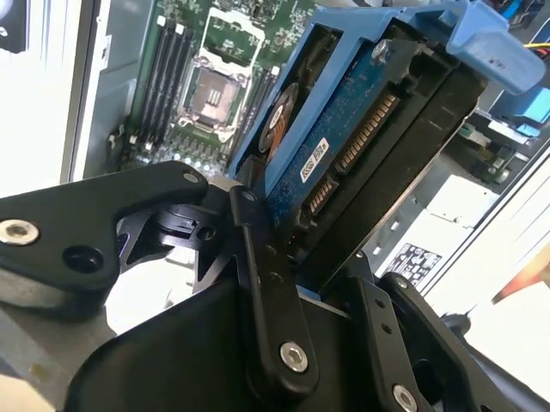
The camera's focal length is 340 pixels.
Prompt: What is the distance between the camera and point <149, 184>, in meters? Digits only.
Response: 0.095

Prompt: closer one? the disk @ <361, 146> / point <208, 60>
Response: disk @ <361, 146>

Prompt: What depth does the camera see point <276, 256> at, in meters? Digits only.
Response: 0.092

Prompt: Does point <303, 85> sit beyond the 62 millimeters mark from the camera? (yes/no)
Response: Yes

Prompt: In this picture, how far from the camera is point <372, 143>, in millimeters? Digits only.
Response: 94

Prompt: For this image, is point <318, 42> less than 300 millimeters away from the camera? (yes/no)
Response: Yes

